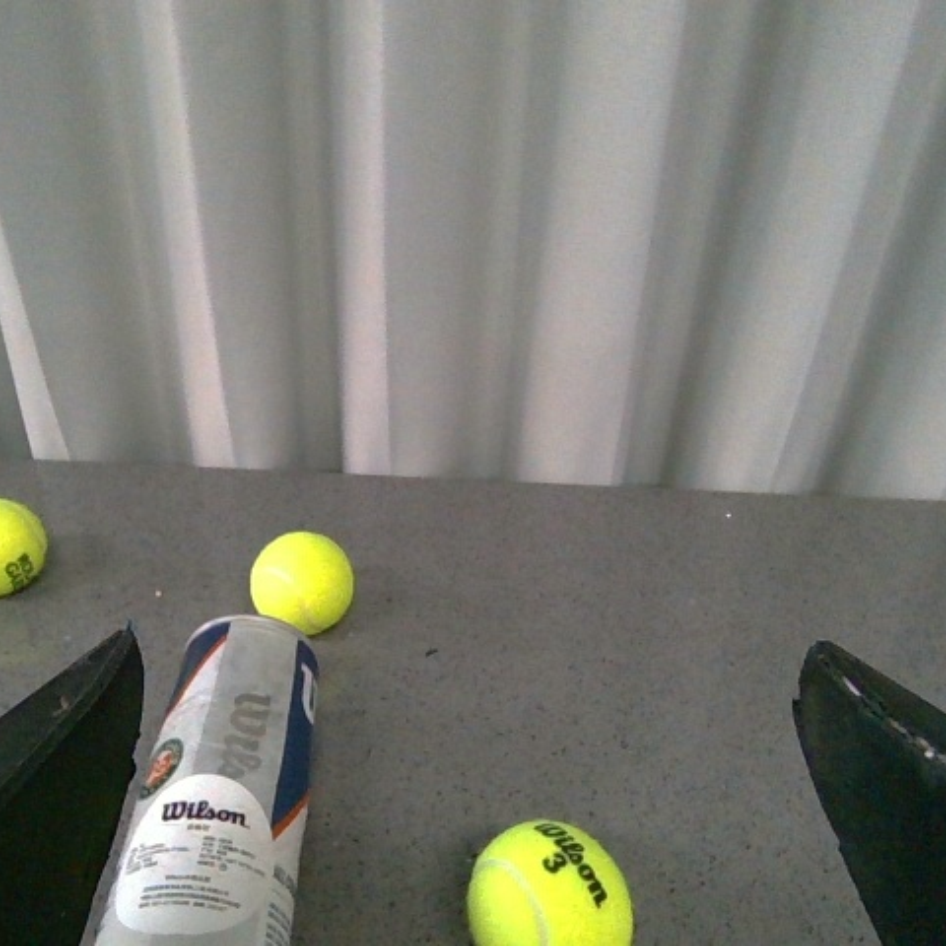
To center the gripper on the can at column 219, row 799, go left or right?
Hmm, left.
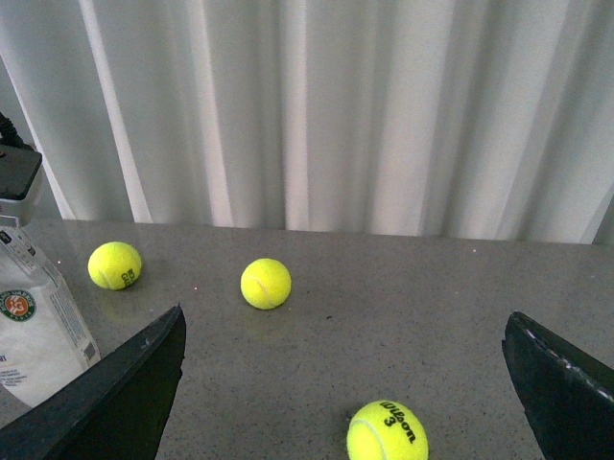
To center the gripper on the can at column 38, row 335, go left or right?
Hmm, left.
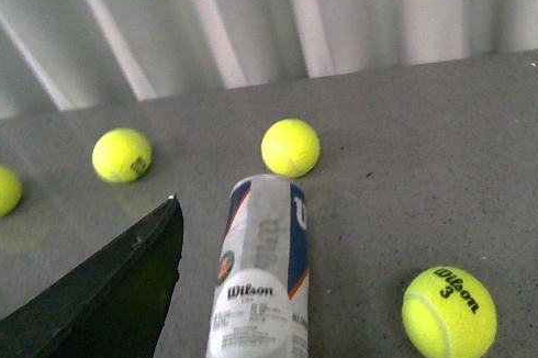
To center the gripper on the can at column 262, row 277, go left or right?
Hmm, left.
